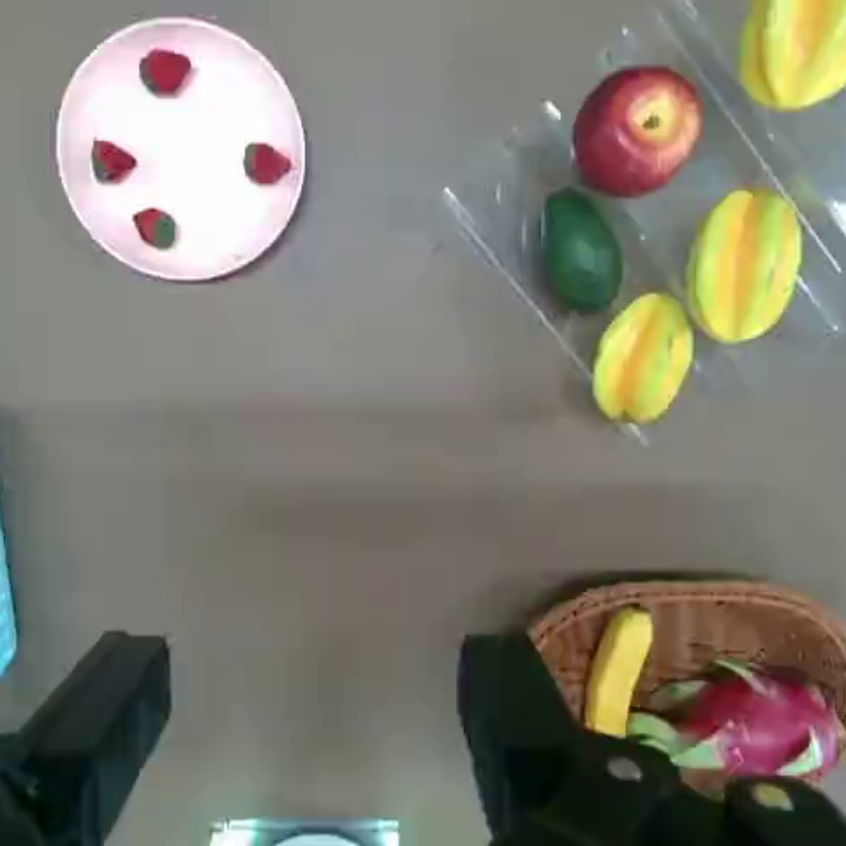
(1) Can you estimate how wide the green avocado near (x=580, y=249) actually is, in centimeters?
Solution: 6.0 cm.
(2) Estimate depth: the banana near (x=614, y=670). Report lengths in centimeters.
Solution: 62.2 cm.
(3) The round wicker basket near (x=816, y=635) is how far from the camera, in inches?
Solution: 24.7 in.
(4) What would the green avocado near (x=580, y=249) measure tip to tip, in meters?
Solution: 0.092 m.
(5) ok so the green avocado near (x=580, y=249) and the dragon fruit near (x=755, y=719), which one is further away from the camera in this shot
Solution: The dragon fruit.
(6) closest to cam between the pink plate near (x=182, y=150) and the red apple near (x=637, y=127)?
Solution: The red apple.
